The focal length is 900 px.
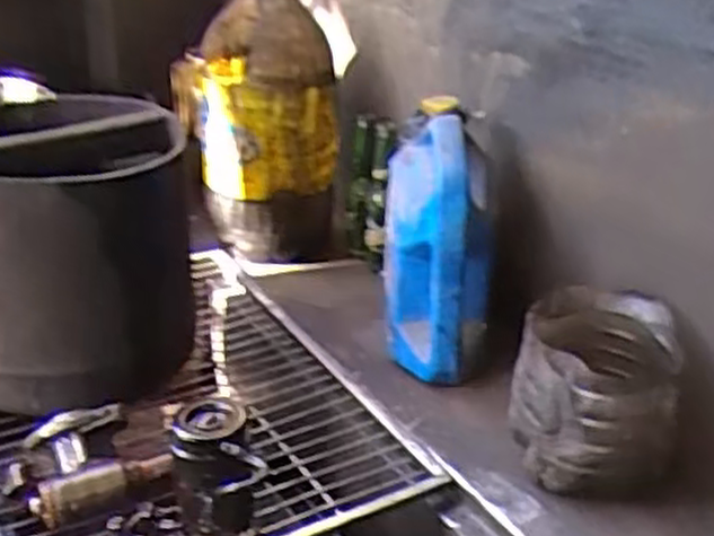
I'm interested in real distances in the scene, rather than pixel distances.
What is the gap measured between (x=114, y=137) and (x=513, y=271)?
1.650 feet

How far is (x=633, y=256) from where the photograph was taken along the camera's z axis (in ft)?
3.171

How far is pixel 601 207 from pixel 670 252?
90 millimetres

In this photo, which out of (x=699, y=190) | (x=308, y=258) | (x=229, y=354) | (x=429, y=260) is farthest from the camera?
(x=308, y=258)

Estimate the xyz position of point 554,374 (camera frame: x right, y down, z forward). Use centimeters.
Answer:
(18.4, 9.9, 83.8)

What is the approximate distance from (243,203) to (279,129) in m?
0.116

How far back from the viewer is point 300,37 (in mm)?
1184

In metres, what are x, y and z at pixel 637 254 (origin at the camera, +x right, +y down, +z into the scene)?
(0.300, -0.014, 0.960)

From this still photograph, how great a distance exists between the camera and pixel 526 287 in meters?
1.115

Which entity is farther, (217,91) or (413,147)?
(217,91)

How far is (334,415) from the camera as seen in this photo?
1016 millimetres

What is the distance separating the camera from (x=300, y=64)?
121.7 centimetres

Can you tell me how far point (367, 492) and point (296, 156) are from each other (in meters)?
0.512

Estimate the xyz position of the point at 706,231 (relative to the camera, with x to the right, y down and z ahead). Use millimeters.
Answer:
(341, -35, 878)

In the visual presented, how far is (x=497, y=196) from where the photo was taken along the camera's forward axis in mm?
1048

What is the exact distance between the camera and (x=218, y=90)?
1.200 meters

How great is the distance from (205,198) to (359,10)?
345 millimetres

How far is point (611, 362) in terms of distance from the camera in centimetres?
96.2

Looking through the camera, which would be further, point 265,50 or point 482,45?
point 265,50

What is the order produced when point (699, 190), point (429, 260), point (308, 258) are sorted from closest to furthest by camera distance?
point (699, 190) → point (429, 260) → point (308, 258)

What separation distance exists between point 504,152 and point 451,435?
318 millimetres

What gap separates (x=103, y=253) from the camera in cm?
93.6
